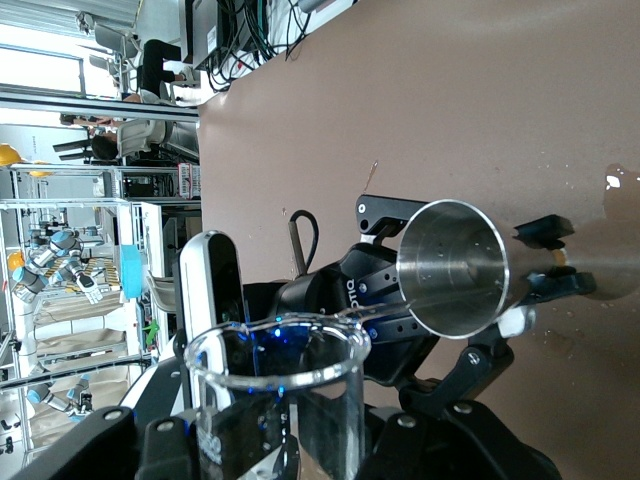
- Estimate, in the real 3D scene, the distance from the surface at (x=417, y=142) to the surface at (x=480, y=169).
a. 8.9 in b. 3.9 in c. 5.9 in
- b.
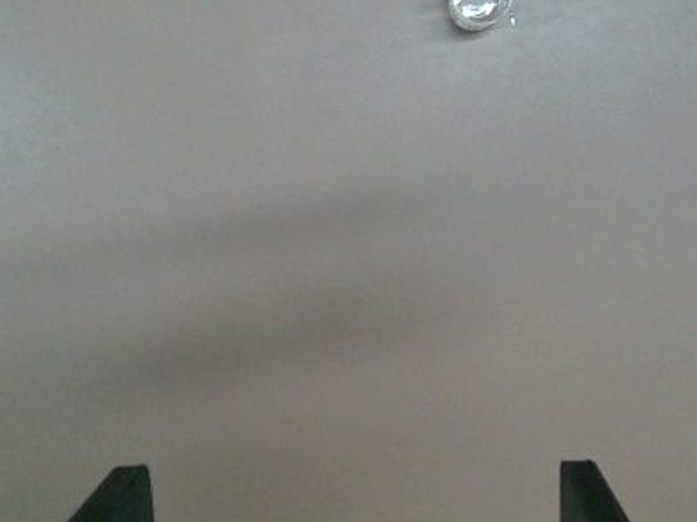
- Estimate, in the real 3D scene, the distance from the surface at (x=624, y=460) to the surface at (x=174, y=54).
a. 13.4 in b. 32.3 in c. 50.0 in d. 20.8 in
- d.
